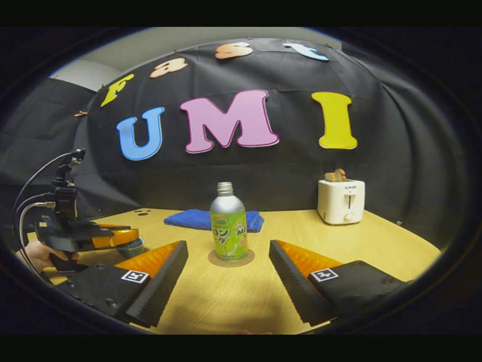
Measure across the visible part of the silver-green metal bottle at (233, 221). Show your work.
Physical size ≈ 6.4 cm
Endpoints: (211, 223), (246, 220)
Size in pixels = √((246 - 211)² + (223 - 220)²) = 35 px
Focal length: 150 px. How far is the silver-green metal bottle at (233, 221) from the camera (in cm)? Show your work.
Distance from the camera = focal length · physical size / size in pixels = 150 · 6.4 / 35 = 27.4 cm
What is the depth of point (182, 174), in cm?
62.8
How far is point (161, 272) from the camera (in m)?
0.080
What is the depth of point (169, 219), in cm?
50.9
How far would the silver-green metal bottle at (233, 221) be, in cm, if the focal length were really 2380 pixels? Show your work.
Distance from the camera = focal length · physical size / size in pixels = 2380 · 6.4 / 35 = 435.2 cm
